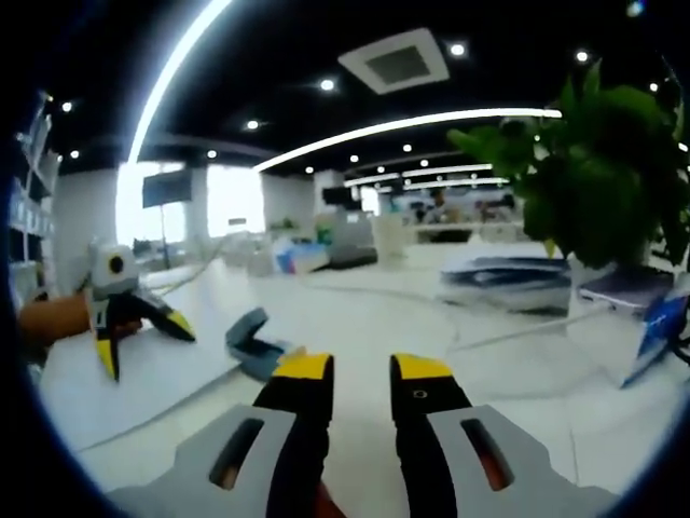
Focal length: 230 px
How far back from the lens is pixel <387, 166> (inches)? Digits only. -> 202.4
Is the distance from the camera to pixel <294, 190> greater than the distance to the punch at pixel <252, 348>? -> Yes
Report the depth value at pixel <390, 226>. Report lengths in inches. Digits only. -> 20.2
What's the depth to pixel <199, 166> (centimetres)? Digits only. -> 370.7
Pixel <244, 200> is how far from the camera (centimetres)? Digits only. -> 467.1
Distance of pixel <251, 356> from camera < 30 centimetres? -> Yes
